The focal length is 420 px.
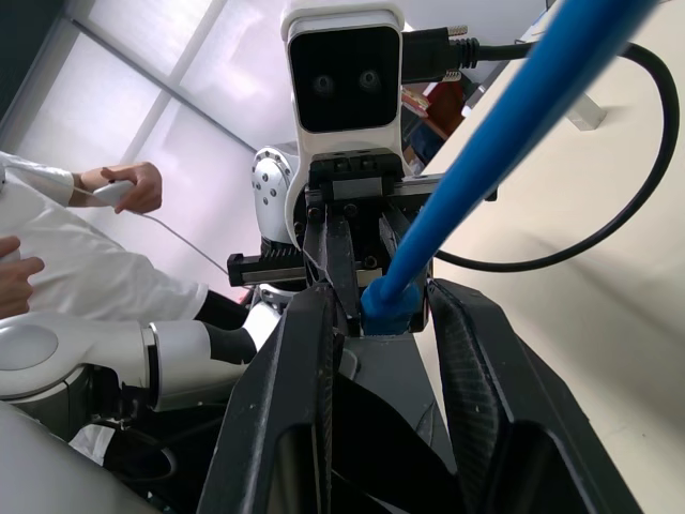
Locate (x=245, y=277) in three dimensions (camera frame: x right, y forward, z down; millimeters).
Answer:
(-54, 254, 13)

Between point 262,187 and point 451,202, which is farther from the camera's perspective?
point 262,187

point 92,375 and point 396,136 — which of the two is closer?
point 396,136

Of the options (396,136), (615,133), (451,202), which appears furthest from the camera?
(615,133)

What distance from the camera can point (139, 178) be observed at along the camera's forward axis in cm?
87.2

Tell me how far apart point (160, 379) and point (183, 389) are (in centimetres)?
1.9

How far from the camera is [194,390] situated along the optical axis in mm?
315

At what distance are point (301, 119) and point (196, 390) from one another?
23.5cm

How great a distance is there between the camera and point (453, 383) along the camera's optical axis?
0.258 ft

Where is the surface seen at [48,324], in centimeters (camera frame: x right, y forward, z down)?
(-19.3, 28.1, 4.6)

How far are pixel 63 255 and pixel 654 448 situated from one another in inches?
35.59

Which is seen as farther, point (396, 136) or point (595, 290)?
point (595, 290)

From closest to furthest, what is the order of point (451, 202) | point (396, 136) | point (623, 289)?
point (451, 202), point (396, 136), point (623, 289)

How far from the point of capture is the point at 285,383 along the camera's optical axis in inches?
2.53

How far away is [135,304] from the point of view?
843 millimetres

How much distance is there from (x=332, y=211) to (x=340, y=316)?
0.233ft

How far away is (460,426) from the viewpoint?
0.075 meters

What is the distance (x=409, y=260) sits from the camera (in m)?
0.079

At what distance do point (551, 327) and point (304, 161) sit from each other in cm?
22.4

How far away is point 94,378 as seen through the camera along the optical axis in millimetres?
287

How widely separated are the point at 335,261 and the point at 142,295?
0.835 meters

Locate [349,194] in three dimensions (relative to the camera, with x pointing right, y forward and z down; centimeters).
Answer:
(0.5, 16.4, -2.4)

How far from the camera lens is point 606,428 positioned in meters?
0.224
